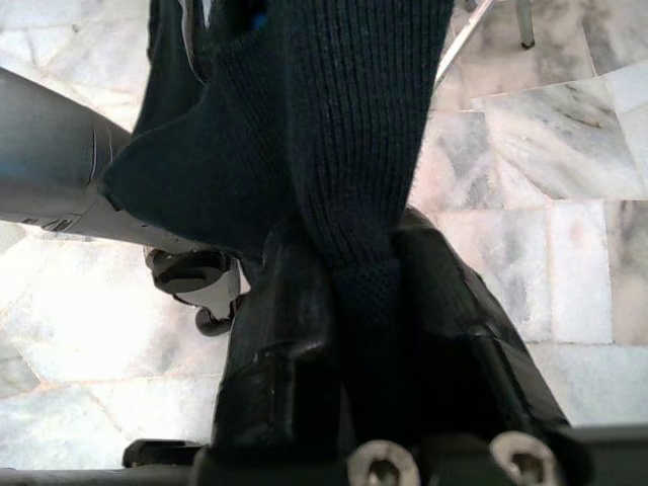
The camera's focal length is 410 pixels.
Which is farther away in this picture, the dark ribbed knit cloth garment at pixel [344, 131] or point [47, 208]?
Seen from the camera, of the dark ribbed knit cloth garment at pixel [344, 131] and point [47, 208] the further one is point [47, 208].

